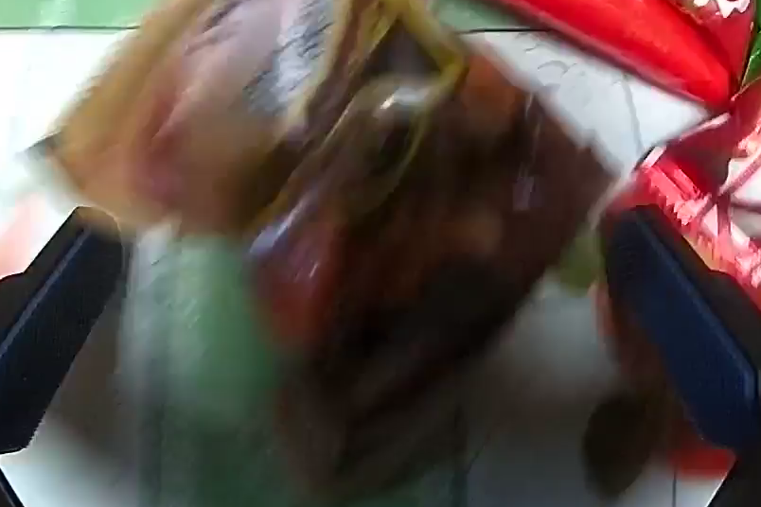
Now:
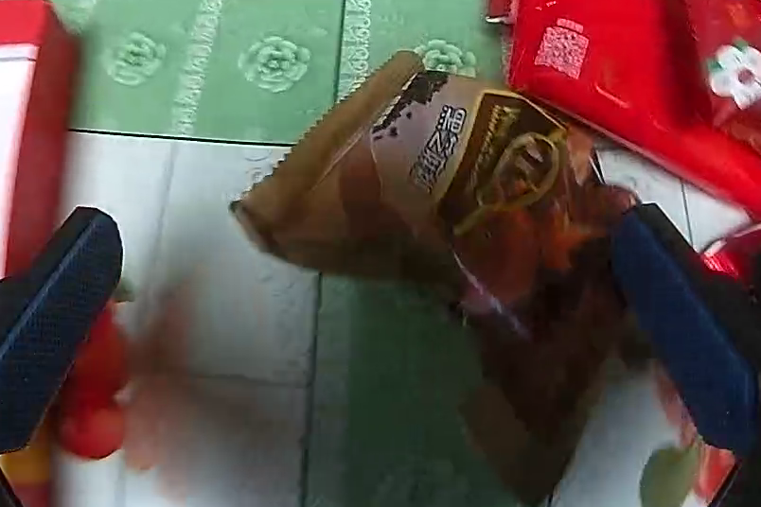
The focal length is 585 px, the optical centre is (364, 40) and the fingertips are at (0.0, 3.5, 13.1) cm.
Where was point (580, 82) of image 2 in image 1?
out of view
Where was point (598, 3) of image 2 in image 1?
out of view
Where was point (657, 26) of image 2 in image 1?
out of view
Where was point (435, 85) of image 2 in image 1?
out of view
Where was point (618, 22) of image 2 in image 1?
out of view
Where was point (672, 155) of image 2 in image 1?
[602, 32]
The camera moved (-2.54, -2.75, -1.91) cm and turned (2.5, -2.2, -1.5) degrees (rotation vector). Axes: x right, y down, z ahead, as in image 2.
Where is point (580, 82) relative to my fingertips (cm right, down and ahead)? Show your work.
In image 1: out of view, so can't triangulate
Depth ≈ 14.2 cm
Right of the camera ≈ 5.5 cm
Down from the camera ≈ 1.1 cm
From the fingertips = (right, down, depth) - fingertips = (5.5, 1.1, 14.2) - (0.0, 3.5, 13.1) = (5.5, -2.4, 1.1) cm
If I closed now, would that point be between the fingertips? no
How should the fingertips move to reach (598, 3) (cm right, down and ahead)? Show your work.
In image 1: out of view, so can't triangulate
Depth ≈ 15.5 cm
Right of the camera ≈ 6.6 cm
Down from the camera ≈ -1.0 cm
From the fingertips = (right, down, depth) - fingertips = (6.6, -1.0, 15.5) - (0.0, 3.5, 13.1) = (6.6, -4.5, 2.4) cm
If I closed now, would that point be between the fingertips? no
